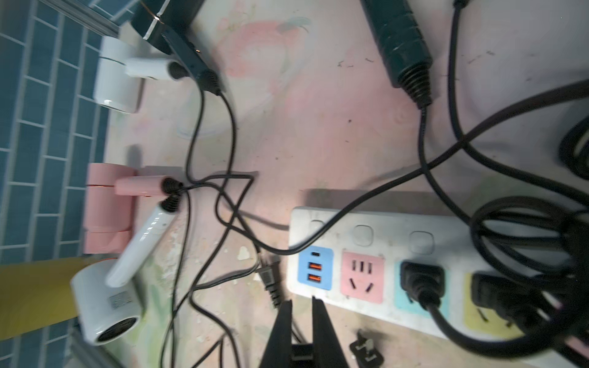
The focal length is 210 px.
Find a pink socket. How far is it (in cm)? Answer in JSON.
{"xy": [361, 276], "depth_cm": 17.1}
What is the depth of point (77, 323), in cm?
51.0
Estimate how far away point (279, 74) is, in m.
0.269
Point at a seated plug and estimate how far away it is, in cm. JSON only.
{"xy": [421, 281], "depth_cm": 13.2}
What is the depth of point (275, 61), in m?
0.274
